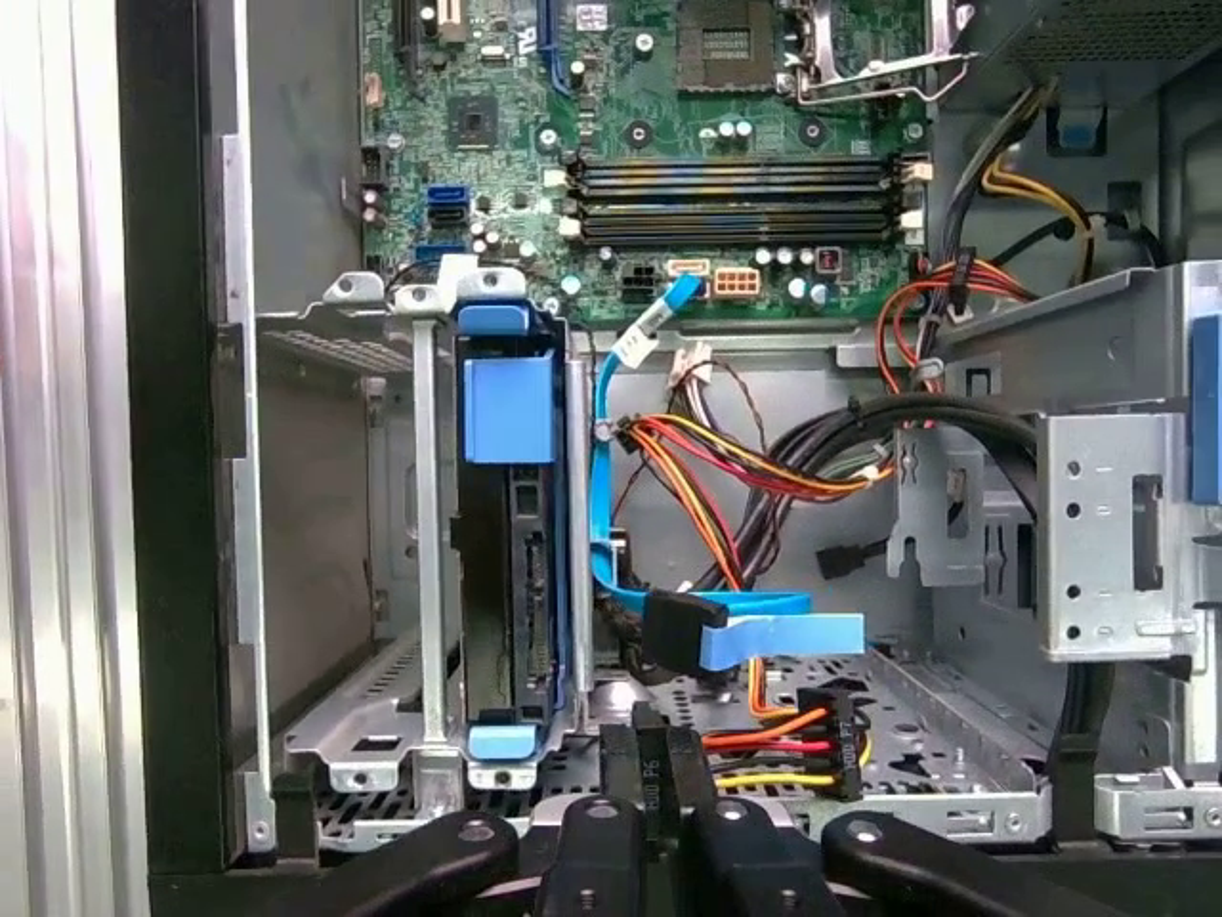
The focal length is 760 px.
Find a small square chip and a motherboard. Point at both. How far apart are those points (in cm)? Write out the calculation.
Small square chip: at (472, 113), depth ≈ 32.4 cm
Motherboard: at (617, 148), depth ≈ 32.6 cm
Offset in the image plane ≈ 6.4 cm
Depth offset = 32.6 - 32.4 = 0.2 cm
Total distance = sqrt(offset in the image plane^2 + depth offset^2) = sqrt(6.4^2 + 0.2^2) = 6.4 cm
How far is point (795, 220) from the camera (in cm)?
32.0
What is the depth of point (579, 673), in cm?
20.1
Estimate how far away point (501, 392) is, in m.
0.188
